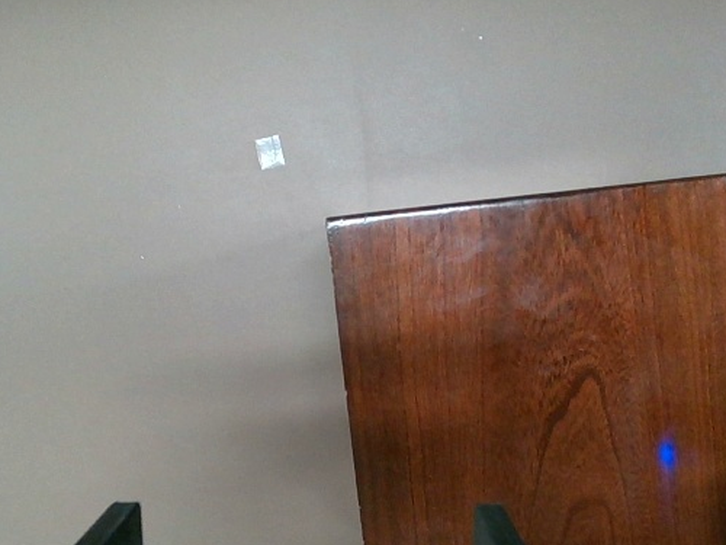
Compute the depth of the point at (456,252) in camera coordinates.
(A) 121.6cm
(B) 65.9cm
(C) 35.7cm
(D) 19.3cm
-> (C)
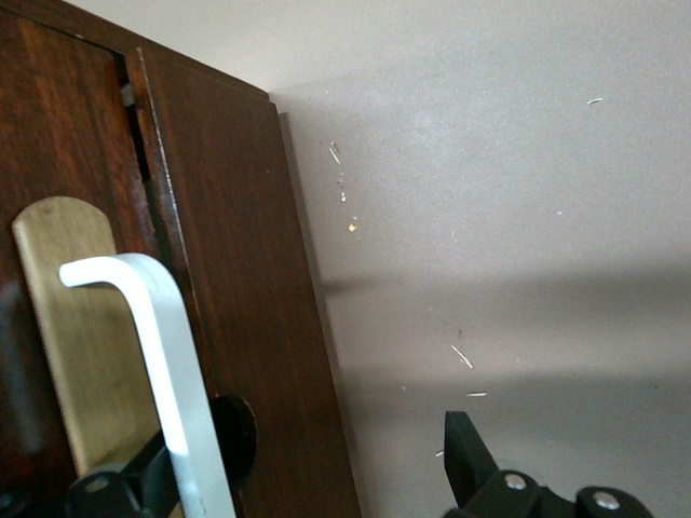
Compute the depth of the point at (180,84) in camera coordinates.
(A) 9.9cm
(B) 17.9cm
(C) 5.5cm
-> (B)
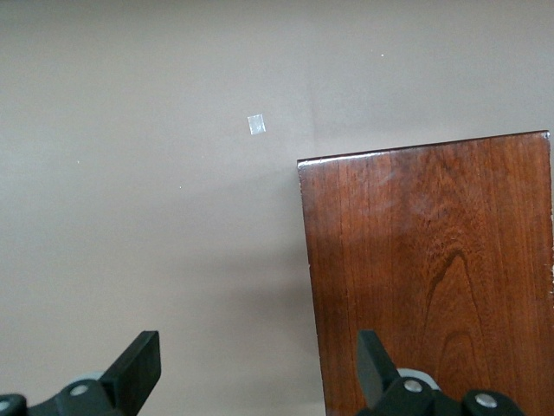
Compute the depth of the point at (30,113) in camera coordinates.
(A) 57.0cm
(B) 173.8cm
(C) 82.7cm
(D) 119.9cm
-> (A)
